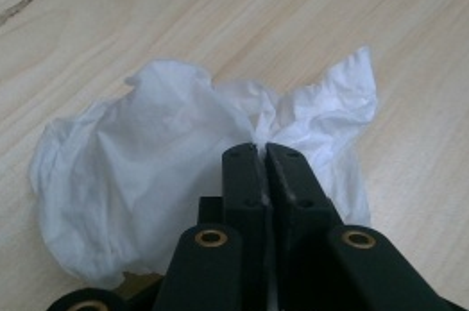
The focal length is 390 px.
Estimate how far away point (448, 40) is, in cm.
17.5
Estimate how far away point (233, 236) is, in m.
0.07
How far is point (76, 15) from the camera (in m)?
0.15
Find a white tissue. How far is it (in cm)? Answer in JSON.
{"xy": [126, 217], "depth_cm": 9.7}
